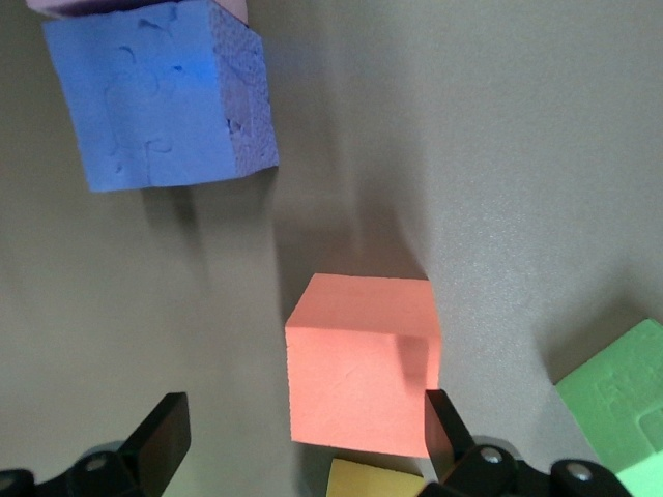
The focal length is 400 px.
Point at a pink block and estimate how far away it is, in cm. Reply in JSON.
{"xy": [363, 335], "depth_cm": 15.8}
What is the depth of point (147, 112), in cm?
14.1
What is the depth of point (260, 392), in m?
0.243
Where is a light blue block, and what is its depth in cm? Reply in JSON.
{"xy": [164, 80], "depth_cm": 13.7}
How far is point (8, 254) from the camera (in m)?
0.235
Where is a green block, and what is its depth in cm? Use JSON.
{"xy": [613, 393], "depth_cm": 18.5}
